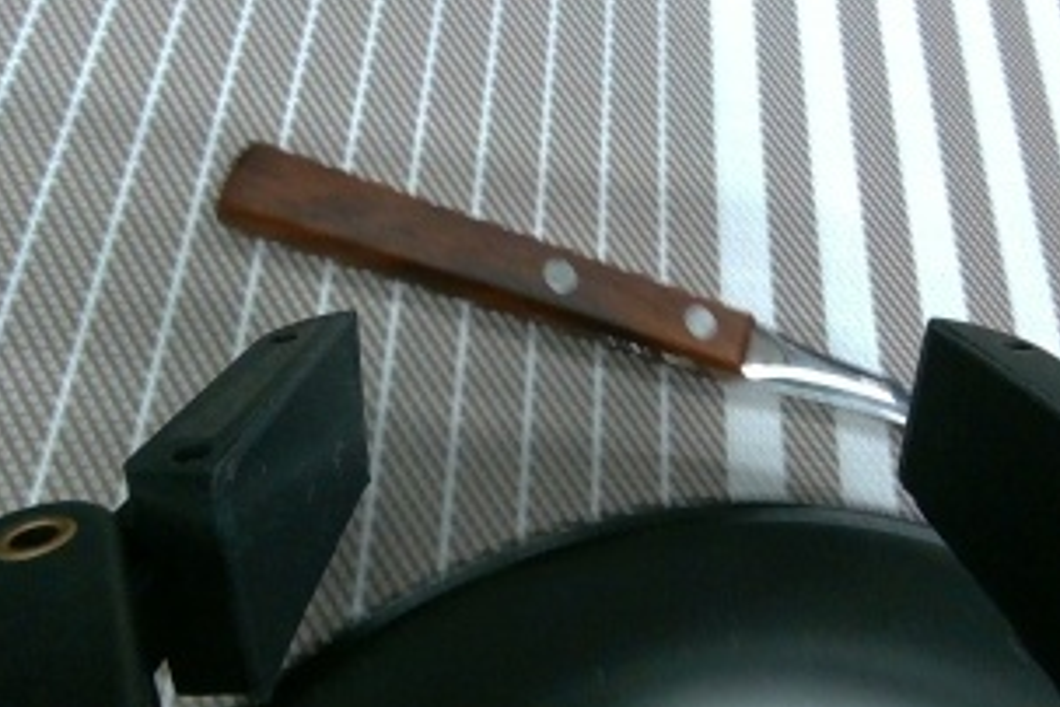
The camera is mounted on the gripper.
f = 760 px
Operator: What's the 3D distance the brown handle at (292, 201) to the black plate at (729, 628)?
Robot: Looks like 10.1 centimeters.
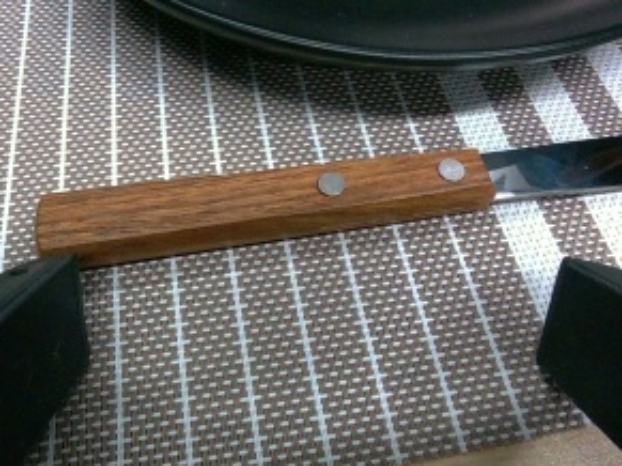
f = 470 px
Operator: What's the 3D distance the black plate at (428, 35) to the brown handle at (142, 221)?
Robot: Looks like 7.8 centimeters.
